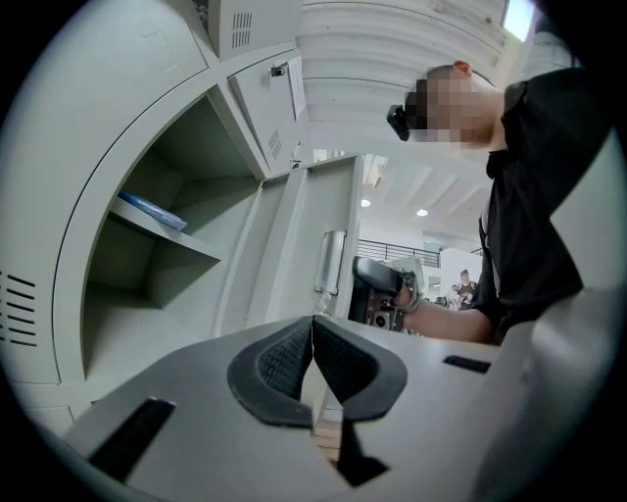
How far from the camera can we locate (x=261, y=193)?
1.187ft

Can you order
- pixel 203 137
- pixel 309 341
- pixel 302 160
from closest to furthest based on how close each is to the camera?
pixel 309 341, pixel 203 137, pixel 302 160

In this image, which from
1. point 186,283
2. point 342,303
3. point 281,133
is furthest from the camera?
point 281,133

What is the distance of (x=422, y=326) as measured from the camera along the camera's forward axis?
220 millimetres

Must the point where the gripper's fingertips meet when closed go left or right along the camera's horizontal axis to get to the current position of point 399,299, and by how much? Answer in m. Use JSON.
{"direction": "right", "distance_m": 0.128}

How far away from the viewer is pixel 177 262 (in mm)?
339

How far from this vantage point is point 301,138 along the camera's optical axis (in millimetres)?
539

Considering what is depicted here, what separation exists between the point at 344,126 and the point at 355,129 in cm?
13.0

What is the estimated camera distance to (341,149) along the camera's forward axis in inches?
59.65

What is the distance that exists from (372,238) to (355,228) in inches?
259.34

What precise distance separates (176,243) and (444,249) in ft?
27.100

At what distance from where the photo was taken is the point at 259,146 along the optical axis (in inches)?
11.64

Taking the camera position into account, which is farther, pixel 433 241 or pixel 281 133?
pixel 433 241

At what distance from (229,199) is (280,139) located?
235 mm

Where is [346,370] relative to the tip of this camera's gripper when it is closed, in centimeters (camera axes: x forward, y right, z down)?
(-4.0, 1.1, 1.6)

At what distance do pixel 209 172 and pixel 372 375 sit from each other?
57.0cm

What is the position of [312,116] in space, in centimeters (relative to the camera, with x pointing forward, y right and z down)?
(138.1, -1.4, -154.7)

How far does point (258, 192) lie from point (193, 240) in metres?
0.198

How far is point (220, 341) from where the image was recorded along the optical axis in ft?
0.221

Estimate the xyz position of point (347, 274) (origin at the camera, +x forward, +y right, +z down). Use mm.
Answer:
(172, 41, 30)

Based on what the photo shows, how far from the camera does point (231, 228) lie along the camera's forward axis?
1.166 ft

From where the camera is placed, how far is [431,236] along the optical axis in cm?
559.3

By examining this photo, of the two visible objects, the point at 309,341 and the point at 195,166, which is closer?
the point at 309,341

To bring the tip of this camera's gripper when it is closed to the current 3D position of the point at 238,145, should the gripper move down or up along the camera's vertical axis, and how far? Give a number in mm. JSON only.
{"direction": "up", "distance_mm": 273}

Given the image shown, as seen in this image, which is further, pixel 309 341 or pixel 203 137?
pixel 203 137

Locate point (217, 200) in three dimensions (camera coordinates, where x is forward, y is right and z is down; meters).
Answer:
(0.391, -0.288, -0.146)

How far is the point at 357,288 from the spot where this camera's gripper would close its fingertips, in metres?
0.131
